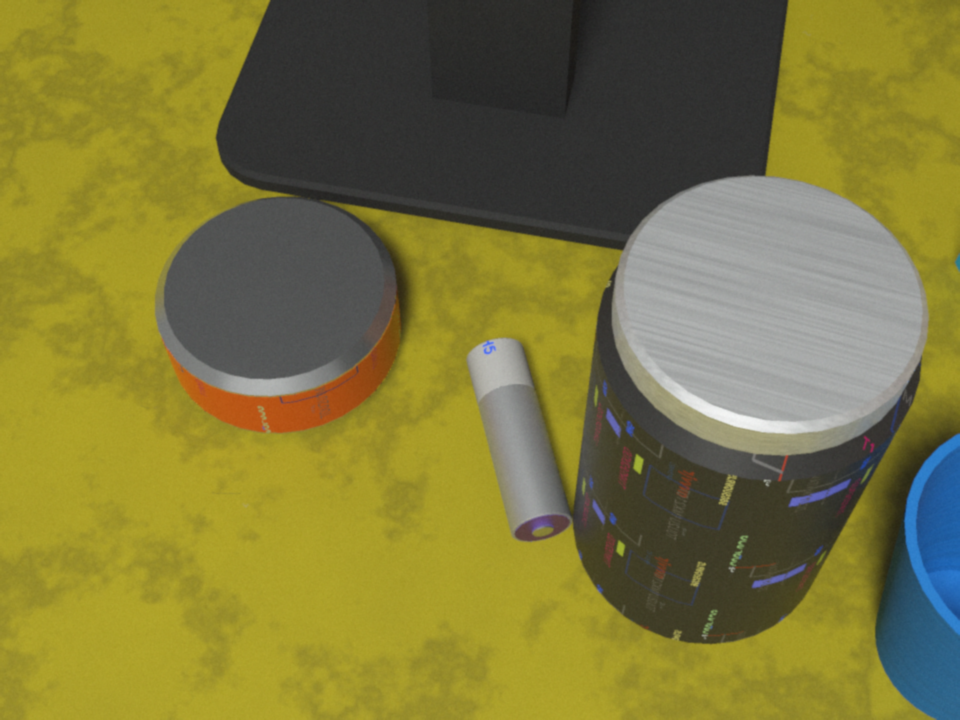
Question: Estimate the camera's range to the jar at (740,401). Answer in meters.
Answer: 0.308 m.

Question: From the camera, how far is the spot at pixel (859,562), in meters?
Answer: 0.441 m.

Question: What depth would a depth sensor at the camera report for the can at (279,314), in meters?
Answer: 0.453 m.

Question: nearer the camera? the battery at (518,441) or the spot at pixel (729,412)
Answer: The spot at pixel (729,412).

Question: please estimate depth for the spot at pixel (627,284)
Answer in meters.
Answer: 0.326 m.

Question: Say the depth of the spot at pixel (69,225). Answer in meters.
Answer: 0.517 m.

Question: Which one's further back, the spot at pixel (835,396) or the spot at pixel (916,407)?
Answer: The spot at pixel (916,407).

